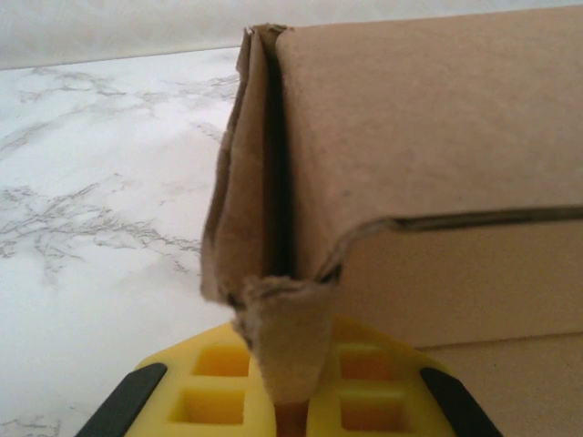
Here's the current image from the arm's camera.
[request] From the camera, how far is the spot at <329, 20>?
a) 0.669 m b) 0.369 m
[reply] b)
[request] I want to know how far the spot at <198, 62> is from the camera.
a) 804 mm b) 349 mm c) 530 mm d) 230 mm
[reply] b)
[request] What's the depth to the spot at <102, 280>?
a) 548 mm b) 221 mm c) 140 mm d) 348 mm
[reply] b)
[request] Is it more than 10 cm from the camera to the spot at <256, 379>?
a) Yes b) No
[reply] b)
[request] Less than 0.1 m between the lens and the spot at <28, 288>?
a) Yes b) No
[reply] b)
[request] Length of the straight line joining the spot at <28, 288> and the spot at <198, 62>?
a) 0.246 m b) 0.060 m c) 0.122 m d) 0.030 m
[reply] a)
